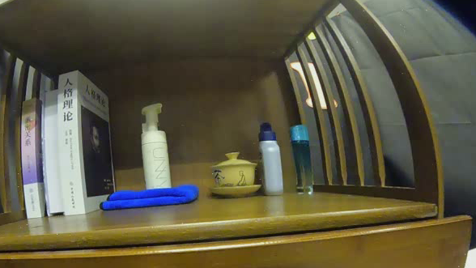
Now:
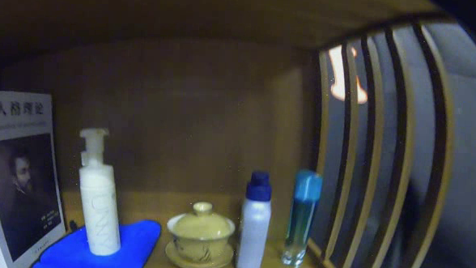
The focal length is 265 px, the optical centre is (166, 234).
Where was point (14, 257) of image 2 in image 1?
[88, 194]
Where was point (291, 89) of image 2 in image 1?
[272, 87]
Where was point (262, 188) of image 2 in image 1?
[269, 132]
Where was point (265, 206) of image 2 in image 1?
[275, 143]
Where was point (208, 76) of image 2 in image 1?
[215, 82]
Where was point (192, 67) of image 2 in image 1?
[204, 77]
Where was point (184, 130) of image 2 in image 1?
[206, 118]
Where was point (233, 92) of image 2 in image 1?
[234, 91]
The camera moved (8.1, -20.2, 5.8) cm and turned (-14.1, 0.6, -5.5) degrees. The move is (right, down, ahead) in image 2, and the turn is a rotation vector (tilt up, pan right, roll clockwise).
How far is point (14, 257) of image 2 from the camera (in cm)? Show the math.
Match in image 1: (88, 194)
Lens distortion: too large to triangulate
Depth: about 29.1 cm
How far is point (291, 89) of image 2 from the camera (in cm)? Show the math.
Match in image 1: (272, 87)
Lens distortion: too large to triangulate
Depth: about 29.8 cm
